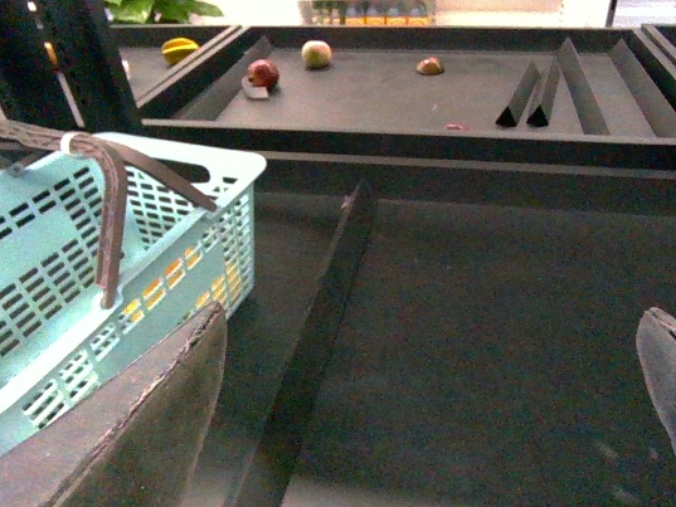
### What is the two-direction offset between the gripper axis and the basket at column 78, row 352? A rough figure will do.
left: 241 millimeters; down: 208 millimeters

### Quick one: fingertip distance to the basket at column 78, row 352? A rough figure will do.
371 millimeters

